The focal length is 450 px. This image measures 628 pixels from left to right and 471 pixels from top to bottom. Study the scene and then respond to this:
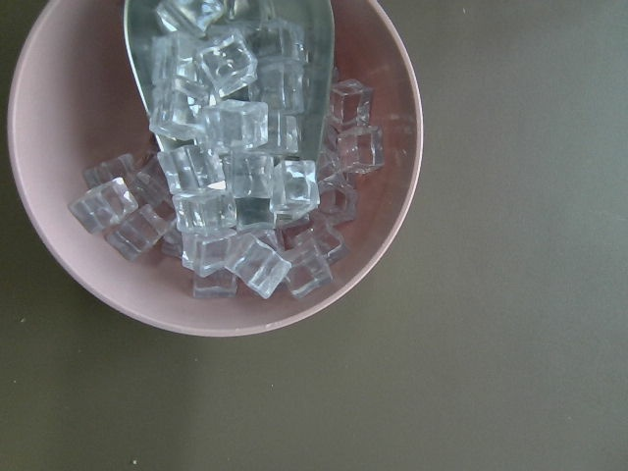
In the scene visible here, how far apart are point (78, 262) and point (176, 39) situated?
0.391 ft

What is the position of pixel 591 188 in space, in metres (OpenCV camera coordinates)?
(0.202, -0.033, 0.331)

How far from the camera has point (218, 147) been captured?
0.731ft

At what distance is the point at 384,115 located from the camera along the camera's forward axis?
0.259m

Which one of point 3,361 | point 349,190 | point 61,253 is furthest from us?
point 3,361

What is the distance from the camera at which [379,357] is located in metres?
0.327

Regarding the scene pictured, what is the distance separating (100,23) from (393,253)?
0.746 feet

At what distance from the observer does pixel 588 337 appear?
0.336m

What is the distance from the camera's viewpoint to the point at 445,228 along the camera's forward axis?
326 millimetres

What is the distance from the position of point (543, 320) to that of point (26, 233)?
37.1cm

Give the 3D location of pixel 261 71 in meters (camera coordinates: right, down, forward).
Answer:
(-0.026, -0.080, 0.223)

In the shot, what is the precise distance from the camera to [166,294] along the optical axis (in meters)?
0.251

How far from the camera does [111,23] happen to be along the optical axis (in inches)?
9.54

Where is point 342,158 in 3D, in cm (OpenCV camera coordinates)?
(1.6, -4.4, 26.5)

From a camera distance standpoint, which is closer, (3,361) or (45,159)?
(45,159)

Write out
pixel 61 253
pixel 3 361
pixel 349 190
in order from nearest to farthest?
pixel 61 253 → pixel 349 190 → pixel 3 361

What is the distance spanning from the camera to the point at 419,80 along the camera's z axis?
1.051ft

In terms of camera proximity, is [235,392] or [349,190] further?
[235,392]

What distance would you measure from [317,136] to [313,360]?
0.169 metres

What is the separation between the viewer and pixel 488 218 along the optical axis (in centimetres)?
32.8

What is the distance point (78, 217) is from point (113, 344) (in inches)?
4.43

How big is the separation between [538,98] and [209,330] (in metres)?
0.277

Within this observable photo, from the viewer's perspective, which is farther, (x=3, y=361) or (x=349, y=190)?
(x=3, y=361)
